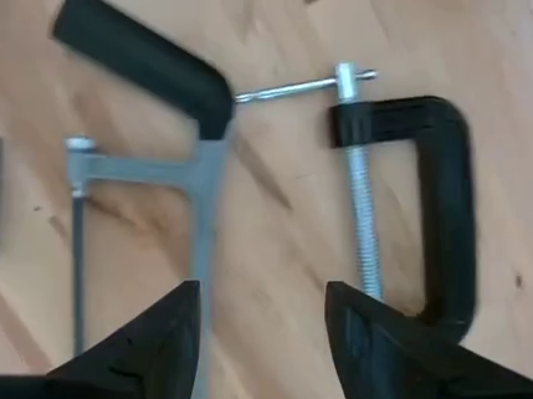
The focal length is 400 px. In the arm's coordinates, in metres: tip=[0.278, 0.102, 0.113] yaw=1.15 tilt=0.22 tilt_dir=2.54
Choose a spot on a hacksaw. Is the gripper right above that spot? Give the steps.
Hacksaw: pixel (186, 162)
Going straight down, the gripper lands at: (237, 228)
Error right in the picture ≈ -0.028 m
Error up in the picture ≈ 0.038 m
Picture right, in the arm's axes = (cos(yaw), sin(yaw)) = (cos(1.15), sin(1.15)) = (0.408, 0.913)
Picture up, in the arm's axes = (-sin(yaw), cos(yaw)) = (-0.913, 0.408)
Move = error right × picture right + error up × picture up = -0.028 × (0.408, 0.913) + 0.038 × (-0.913, 0.408) = (-0.046, -0.010) m
Goal = tip + move = (0.278, 0.102) + (-0.046, -0.010) = (0.232, 0.092) m
Distance to move = √((-0.046)² + (-0.010)²) = 0.047 m
Lined up (within 0.02 m)? 0.047 ≥ 0.02, so no
